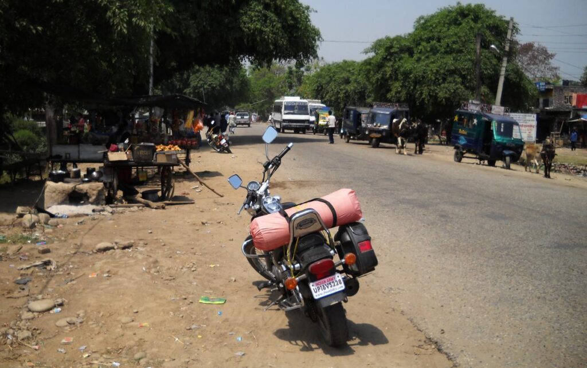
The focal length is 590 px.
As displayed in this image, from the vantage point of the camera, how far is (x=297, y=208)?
5.30m

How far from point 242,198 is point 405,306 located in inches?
287

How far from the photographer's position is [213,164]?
19984 mm

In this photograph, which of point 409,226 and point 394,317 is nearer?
point 394,317

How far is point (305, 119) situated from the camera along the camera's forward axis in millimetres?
46938

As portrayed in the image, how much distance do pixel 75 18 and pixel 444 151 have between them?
24.7 m

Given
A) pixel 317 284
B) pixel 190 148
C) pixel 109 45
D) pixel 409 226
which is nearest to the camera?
pixel 317 284

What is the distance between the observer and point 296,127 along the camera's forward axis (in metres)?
47.1

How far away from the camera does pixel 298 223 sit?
4859 millimetres

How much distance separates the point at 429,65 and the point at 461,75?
2.15 meters

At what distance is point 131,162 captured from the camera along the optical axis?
12.0 metres

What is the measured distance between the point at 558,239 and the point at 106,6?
32.3 feet

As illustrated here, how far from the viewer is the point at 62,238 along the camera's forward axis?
824 centimetres

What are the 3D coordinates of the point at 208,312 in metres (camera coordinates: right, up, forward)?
(-0.83, -1.26, 5.80)

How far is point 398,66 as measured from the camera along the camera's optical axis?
1628 inches

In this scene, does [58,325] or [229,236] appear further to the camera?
[229,236]

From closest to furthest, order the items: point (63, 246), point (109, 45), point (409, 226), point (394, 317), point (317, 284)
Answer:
point (317, 284) → point (394, 317) → point (63, 246) → point (409, 226) → point (109, 45)

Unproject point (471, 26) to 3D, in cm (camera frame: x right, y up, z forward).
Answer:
(1230, 1087, 4066)

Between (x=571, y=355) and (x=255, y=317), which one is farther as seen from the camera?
(x=255, y=317)

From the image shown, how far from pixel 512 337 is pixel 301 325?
1.87 meters

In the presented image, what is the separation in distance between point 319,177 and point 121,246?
868 cm

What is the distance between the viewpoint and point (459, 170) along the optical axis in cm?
1911

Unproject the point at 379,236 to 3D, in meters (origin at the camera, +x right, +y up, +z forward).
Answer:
(1.30, -0.80, 8.95)
